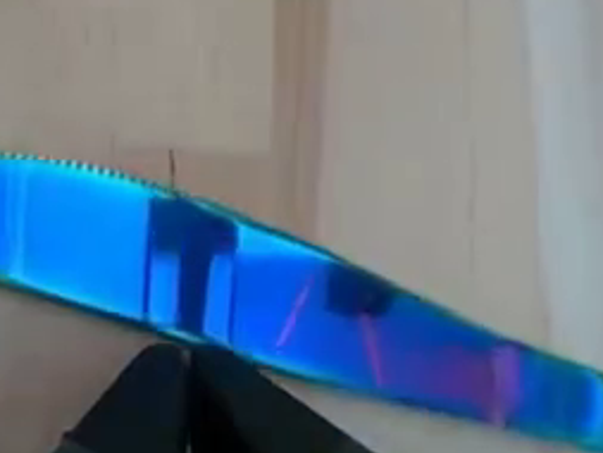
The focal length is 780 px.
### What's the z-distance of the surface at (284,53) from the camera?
120 millimetres

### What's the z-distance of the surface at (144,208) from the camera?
106 millimetres

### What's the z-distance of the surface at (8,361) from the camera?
97 millimetres

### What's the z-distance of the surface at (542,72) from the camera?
135 millimetres

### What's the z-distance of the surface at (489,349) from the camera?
118 millimetres

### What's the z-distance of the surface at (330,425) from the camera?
80 millimetres

